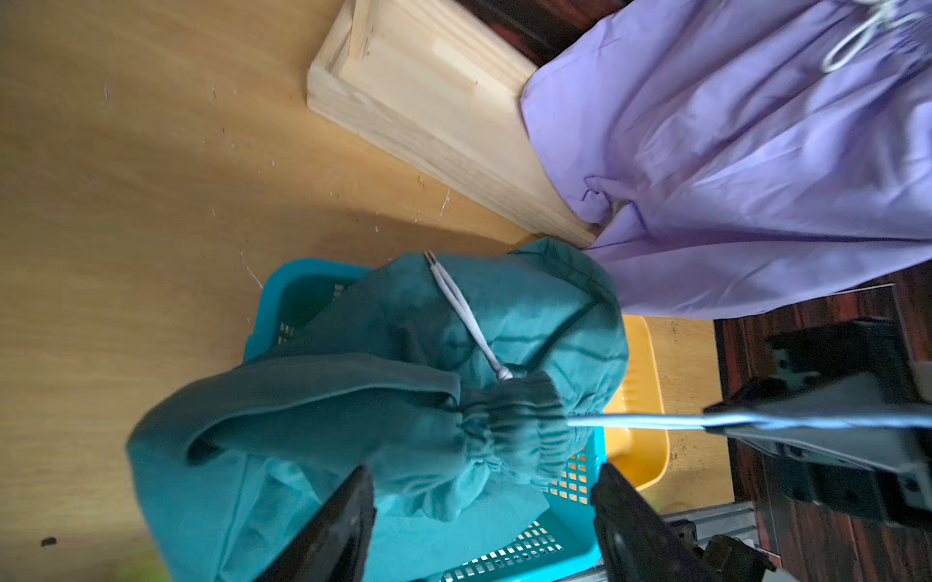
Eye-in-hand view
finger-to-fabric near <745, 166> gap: 0.399 metres.
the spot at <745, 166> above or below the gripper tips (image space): Above.
